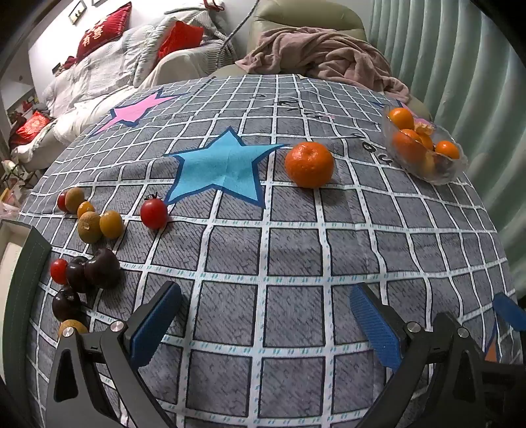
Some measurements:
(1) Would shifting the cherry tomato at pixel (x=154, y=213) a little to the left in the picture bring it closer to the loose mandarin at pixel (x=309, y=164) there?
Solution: No.
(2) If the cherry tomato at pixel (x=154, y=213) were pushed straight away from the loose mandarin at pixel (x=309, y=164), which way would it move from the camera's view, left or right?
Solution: Left.
